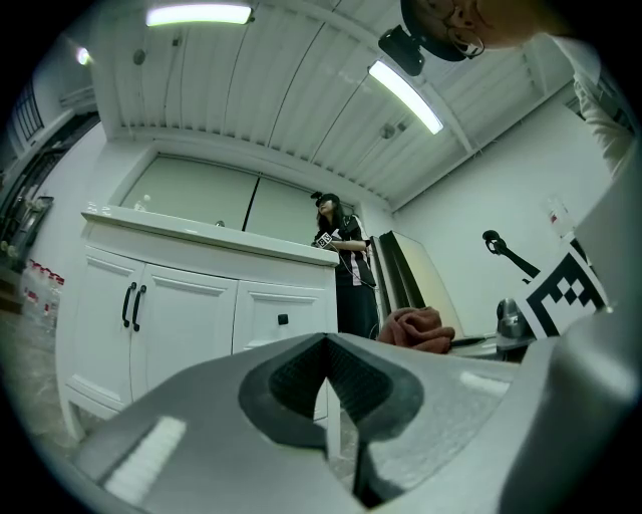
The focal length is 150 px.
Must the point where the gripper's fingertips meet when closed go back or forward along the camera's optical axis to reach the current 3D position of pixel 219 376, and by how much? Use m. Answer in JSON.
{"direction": "back", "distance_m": 0.062}

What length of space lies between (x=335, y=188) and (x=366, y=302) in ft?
6.85

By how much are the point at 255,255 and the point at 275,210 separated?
1.72 meters

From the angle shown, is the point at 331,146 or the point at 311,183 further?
the point at 311,183

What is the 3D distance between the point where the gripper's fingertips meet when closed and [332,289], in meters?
0.47

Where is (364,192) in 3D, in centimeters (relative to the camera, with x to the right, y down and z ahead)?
(82.9, -125.7, 271.7)

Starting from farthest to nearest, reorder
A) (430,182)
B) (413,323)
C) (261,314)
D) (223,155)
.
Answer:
1. (430,182)
2. (223,155)
3. (261,314)
4. (413,323)

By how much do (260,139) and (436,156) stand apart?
9.359 ft

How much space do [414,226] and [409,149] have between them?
1.38 m

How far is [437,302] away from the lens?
163.5cm

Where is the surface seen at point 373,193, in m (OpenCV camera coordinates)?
(1.055, -1.301, 2.833)

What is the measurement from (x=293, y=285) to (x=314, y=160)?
239.8 centimetres

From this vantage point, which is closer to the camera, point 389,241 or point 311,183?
point 389,241

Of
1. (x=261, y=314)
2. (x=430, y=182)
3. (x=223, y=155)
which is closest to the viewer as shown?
(x=261, y=314)

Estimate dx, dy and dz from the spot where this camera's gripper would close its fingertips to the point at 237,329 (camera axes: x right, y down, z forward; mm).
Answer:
(-243, 149, 255)

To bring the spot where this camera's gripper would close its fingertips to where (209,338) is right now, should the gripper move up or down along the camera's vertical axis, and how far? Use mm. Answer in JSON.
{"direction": "down", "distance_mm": 167}

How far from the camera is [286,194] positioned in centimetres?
220.5

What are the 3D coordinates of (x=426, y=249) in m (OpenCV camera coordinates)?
(1.846, -0.138, 2.335)

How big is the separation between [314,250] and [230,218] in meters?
1.62

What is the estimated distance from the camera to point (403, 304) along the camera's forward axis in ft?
5.67

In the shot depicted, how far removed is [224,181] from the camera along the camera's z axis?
5.843ft

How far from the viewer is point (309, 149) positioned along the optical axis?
6.630 feet

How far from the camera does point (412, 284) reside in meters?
1.69

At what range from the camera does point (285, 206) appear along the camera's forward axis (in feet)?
6.95

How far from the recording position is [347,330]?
0.90 m

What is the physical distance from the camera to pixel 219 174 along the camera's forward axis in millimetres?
1782
